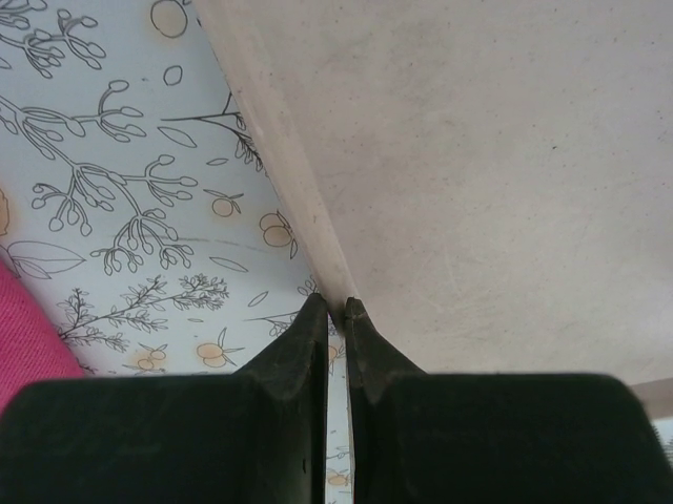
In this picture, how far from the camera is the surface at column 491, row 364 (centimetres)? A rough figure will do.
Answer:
It's about 18 centimetres away.
